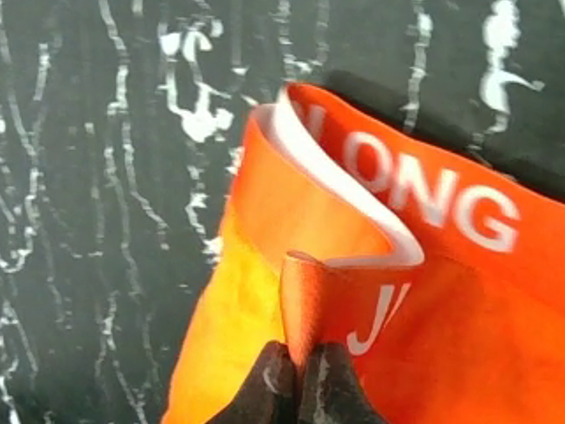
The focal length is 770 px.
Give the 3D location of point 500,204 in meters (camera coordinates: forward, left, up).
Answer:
(0.205, -0.060, 0.002)

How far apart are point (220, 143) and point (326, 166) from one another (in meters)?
0.07

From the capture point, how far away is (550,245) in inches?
7.76

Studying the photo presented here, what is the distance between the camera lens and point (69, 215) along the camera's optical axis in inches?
14.14

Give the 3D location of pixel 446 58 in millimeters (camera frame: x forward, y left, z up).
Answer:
(212, -46, 42)

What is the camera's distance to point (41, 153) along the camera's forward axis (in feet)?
1.17

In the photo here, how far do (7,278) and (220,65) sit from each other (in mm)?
211

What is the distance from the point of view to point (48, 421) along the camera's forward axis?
17.28 inches

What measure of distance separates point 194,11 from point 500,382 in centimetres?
16.0

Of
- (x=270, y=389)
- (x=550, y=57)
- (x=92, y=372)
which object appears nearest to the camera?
(x=270, y=389)

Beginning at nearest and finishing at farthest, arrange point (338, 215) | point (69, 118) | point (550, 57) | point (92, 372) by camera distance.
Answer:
point (550, 57)
point (338, 215)
point (69, 118)
point (92, 372)

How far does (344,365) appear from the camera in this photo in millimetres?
123

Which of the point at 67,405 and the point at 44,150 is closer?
the point at 44,150

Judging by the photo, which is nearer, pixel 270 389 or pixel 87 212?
pixel 270 389

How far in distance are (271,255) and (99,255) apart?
0.448ft

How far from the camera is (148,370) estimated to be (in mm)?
355

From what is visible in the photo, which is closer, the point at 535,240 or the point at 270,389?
the point at 270,389

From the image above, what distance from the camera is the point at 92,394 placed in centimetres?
39.6

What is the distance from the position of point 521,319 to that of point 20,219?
0.27 meters

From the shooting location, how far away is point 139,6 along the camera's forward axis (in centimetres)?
28.7

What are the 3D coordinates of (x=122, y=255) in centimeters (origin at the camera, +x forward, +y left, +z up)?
(34.2, 7.0, -2.0)

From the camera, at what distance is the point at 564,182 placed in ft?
0.65
